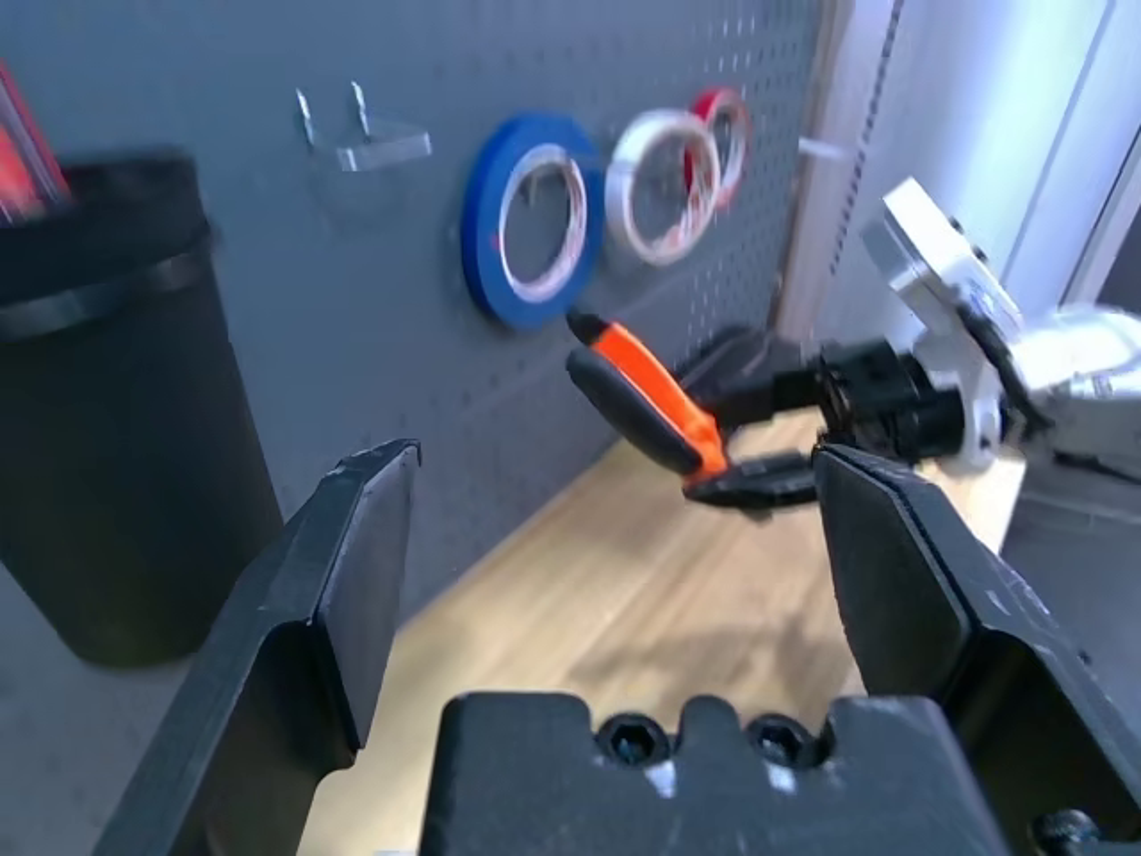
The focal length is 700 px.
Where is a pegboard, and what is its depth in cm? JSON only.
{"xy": [366, 346], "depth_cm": 33.3}
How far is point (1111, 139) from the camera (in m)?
0.85
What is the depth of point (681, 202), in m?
0.55
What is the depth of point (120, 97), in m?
0.22
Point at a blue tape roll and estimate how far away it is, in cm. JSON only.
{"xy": [532, 141], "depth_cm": 36.5}
